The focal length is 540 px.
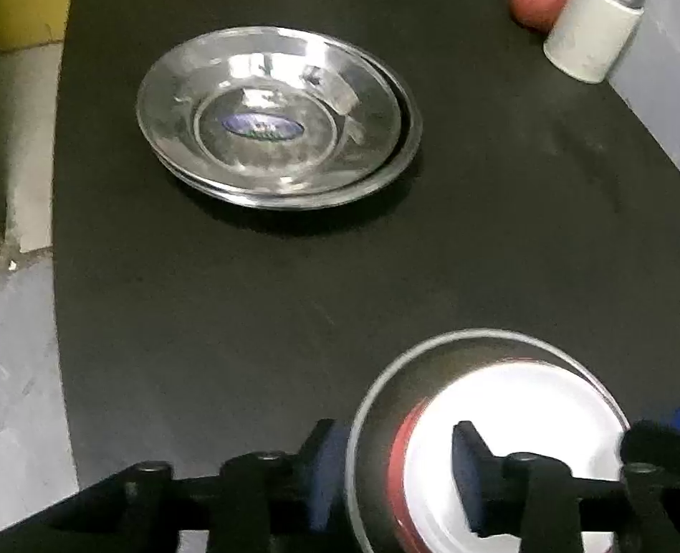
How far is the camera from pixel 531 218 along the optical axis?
32.9 centimetres

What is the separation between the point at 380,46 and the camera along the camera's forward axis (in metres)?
0.410

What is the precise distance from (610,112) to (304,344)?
353mm

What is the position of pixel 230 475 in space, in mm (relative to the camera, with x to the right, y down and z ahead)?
(-22, 38, 97)

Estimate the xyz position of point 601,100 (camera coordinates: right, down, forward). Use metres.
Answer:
(0.235, -0.166, 0.431)

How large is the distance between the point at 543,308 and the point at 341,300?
117 mm

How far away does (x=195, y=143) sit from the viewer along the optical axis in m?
0.297

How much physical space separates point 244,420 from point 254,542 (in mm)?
169

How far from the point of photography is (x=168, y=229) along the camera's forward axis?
0.283m

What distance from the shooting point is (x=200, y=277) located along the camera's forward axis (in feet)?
0.887

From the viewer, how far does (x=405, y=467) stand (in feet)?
0.575

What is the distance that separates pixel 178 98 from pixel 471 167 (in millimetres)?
194

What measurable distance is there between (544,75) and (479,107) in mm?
103

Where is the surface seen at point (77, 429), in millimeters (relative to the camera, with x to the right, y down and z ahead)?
(-122, 68, 218)

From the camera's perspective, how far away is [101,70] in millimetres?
350

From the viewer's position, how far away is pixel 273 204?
0.262m

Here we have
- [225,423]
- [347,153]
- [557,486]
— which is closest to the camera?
[557,486]

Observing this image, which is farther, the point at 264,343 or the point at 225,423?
the point at 264,343

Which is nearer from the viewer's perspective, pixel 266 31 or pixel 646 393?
pixel 646 393

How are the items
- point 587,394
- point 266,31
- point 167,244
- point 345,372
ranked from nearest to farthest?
point 587,394 < point 345,372 < point 167,244 < point 266,31

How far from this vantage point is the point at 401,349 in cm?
26.5

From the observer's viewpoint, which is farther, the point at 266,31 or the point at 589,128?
the point at 589,128
